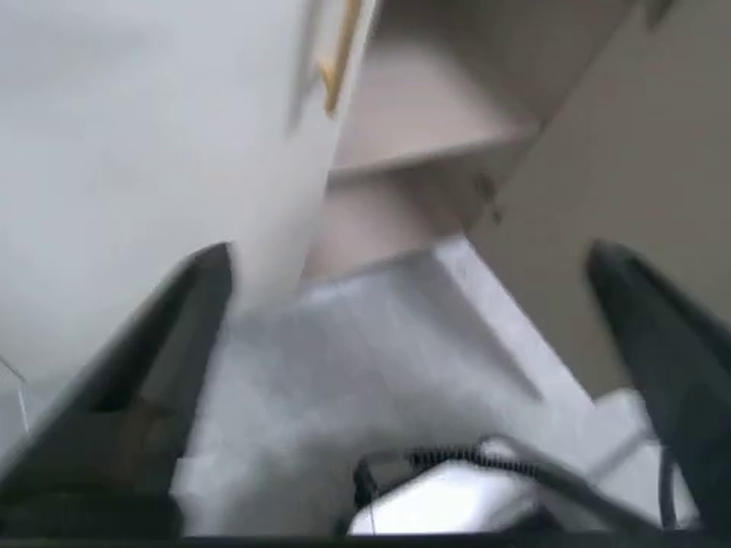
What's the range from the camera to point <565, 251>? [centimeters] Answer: Around 81.4 cm.
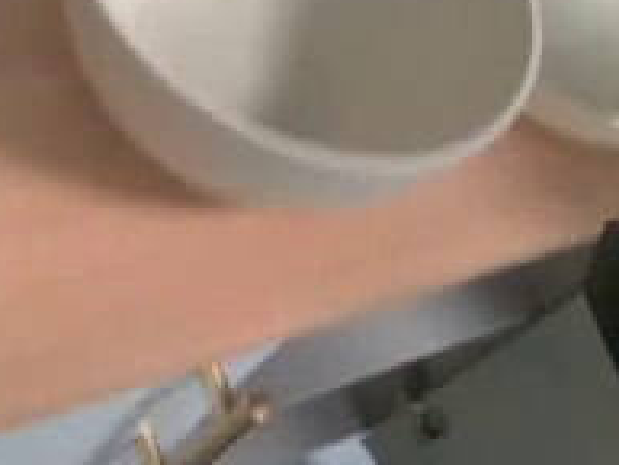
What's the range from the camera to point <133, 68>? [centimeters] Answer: Around 26.5 cm.
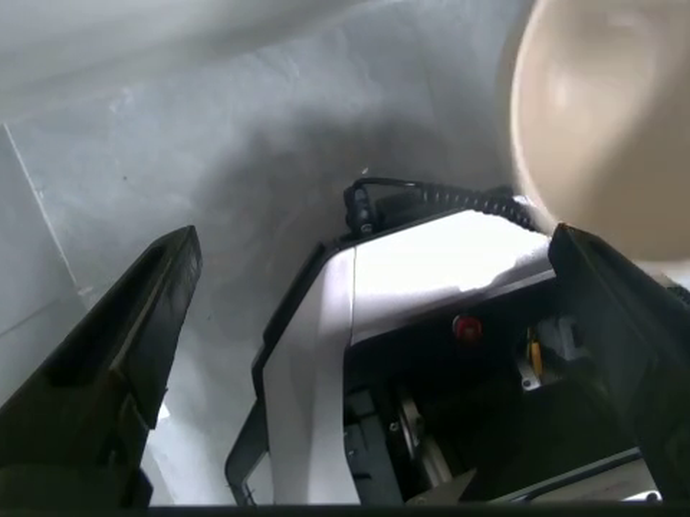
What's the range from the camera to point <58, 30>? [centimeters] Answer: Around 30.2 cm.
